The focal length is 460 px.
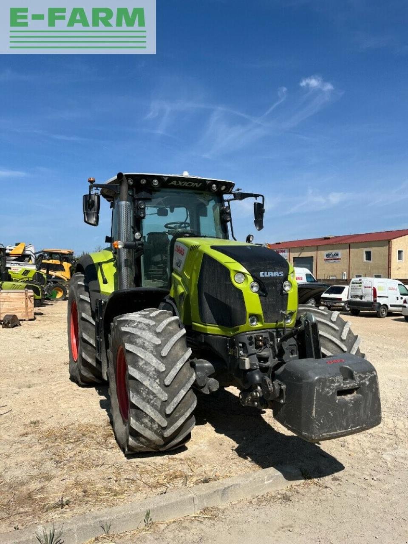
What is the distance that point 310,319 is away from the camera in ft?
12.7

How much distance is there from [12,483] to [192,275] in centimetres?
227

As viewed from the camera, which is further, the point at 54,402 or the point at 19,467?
the point at 54,402

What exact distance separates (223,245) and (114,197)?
7.49ft

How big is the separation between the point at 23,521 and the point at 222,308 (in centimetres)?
216

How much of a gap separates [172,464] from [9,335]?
9273mm

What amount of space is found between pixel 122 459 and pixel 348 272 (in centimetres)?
4060

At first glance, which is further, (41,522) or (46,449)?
(46,449)

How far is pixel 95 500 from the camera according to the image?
328cm

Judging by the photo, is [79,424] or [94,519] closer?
[94,519]

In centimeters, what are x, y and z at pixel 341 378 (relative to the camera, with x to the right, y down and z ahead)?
(101, 78, 336)

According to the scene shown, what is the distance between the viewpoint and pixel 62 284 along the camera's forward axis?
24.6 meters

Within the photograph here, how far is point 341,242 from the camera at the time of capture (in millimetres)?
43219

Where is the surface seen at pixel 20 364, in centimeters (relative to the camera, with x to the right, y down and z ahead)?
(-332, 166, 827)

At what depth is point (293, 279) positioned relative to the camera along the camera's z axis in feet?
14.0

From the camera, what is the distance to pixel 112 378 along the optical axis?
461 centimetres

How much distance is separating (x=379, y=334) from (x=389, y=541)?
1148 centimetres

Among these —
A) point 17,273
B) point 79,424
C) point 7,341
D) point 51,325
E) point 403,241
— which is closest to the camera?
point 79,424

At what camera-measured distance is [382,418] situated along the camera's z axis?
5359mm

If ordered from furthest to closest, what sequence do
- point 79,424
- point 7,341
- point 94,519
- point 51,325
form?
point 51,325
point 7,341
point 79,424
point 94,519

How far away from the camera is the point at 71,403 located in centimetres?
574

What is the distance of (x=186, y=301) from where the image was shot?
176 inches

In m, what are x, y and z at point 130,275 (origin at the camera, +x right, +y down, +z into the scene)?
(-0.84, 0.04, 5.24)
